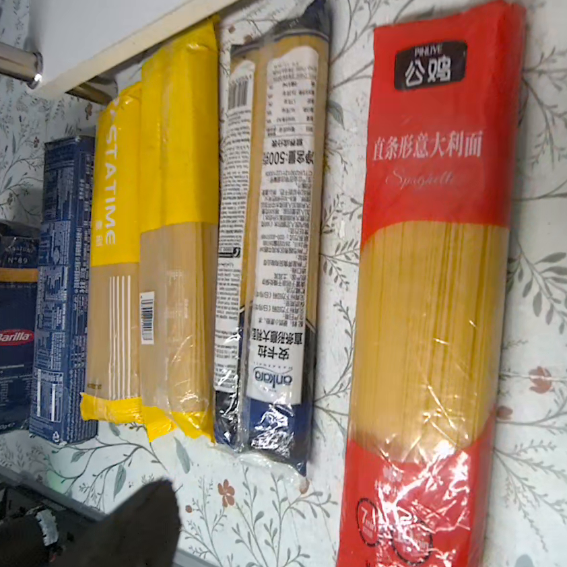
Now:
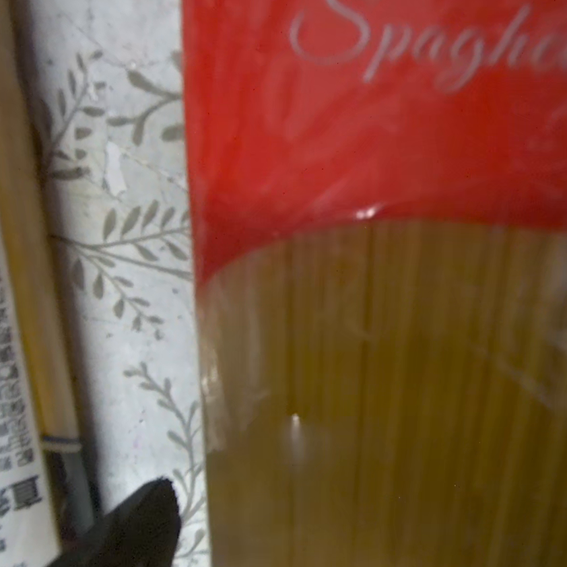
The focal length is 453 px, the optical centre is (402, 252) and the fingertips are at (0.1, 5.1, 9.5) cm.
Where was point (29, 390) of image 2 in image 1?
[306, 299]
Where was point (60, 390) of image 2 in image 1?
[313, 305]
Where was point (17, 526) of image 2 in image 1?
[293, 350]
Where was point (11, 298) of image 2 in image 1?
[307, 267]
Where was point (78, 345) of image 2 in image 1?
[320, 294]
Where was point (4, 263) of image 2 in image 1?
[308, 255]
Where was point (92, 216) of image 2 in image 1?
[332, 245]
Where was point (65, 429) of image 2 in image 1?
[312, 322]
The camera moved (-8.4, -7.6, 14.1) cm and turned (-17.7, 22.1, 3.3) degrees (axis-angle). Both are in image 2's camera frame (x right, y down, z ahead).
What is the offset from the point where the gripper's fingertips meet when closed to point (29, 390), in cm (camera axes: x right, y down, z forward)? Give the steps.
Same point in image 1: (306, 299)
Lens distortion: small
Corrected for the turn = (306, 299) rotated by (17.7, -22.1, -3.3) degrees = (90, 164)
Disparity in y = 164 - 390 = -226 px
Pixels from centre = 164 - 252 = -88 px
Depth = (focal length * move down - pixels from centre * move ahead) / disparity = (453 * (-7.6) - (-88) * 14.1) / (-226) = (-3442.8 - (-1240.8)) / (-226) = -2202 / (-226) = 9.7 cm
Right of the camera ~ -8.0 cm
Down from the camera ~ 2.8 cm
From the fingertips = (right, down, depth) - fingertips = (-8.0, 2.8, 9.7) - (0.1, 5.1, 9.5) = (-8.1, -2.3, 0.2) cm
Is that point where the fingertips would close? no
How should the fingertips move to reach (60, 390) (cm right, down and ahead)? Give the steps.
Same point in image 1: (313, 305)
Lens distortion: small
Corrected for the turn = (313, 305) rotated by (17.7, -22.1, -3.3) degrees = (101, 171)
Disparity in y = 171 - 390 = -219 px
Pixels from centre = 171 - 252 = -81 px
Depth = (focal length * move down - pixels from centre * move ahead) / disparity = (453 * (-7.6) - (-81) * 14.1) / (-219) = (-3442.8 - (-1142.1)) / (-219) = -2300.7 / (-219) = 10.5 cm
Right of the camera ~ -7.9 cm
Down from the camera ~ 3.0 cm
From the fingertips = (right, down, depth) - fingertips = (-7.9, 3.0, 10.5) - (0.1, 5.1, 9.5) = (-8.0, -2.1, 1.0) cm
Is that point where the fingertips would close? no
